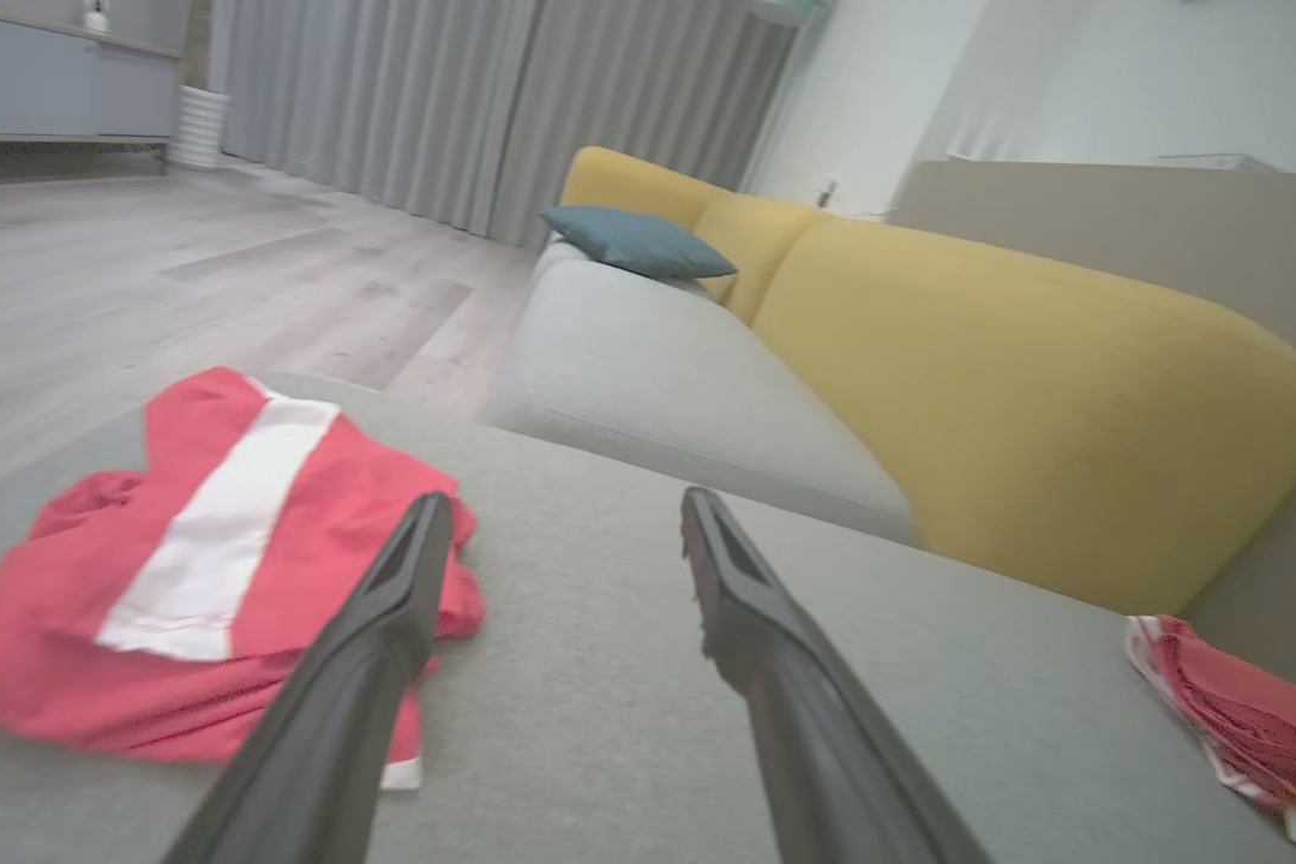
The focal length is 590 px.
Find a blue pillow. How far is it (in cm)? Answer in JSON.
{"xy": [636, 240], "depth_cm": 169.1}
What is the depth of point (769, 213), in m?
1.858
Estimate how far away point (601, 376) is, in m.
0.741
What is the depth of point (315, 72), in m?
3.283
